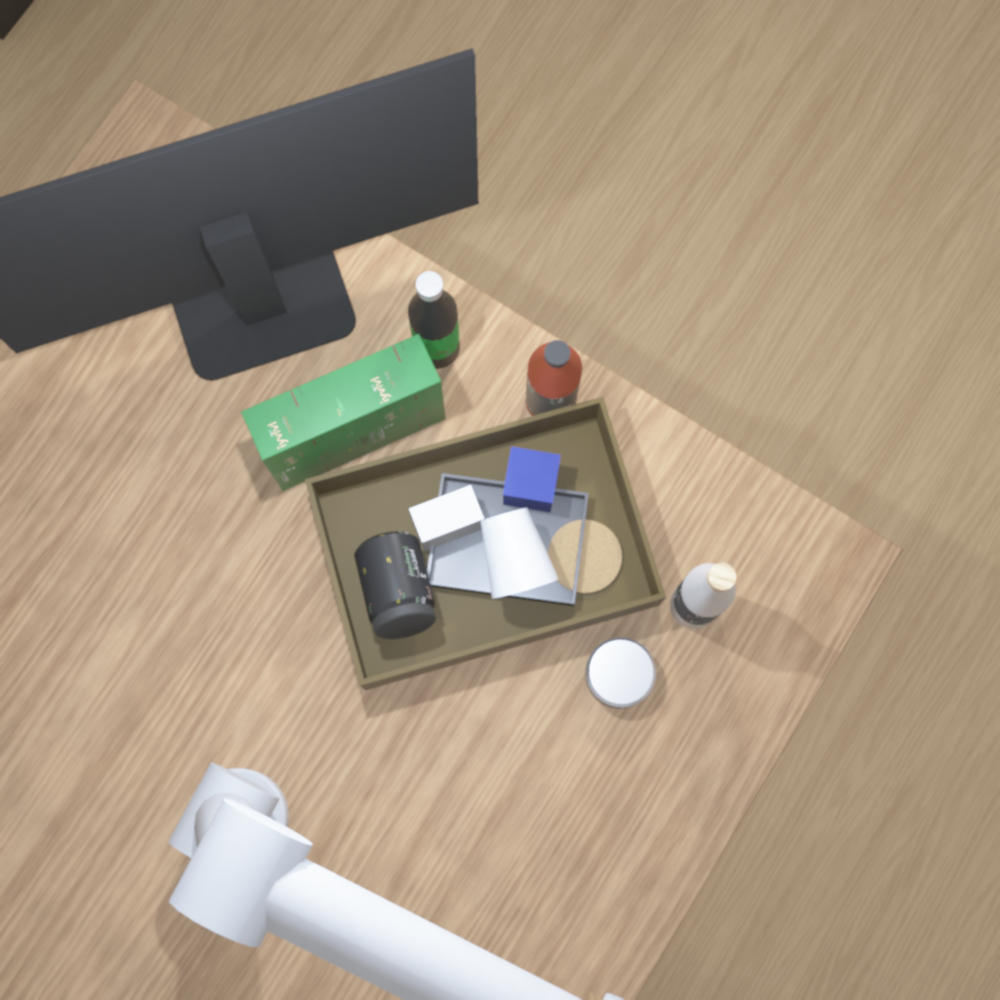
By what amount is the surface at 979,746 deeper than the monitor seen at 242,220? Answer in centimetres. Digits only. 105
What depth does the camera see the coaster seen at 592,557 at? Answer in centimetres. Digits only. 181
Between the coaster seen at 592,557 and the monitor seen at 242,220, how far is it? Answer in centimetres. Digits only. 59
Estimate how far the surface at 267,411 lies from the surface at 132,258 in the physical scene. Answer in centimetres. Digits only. 23
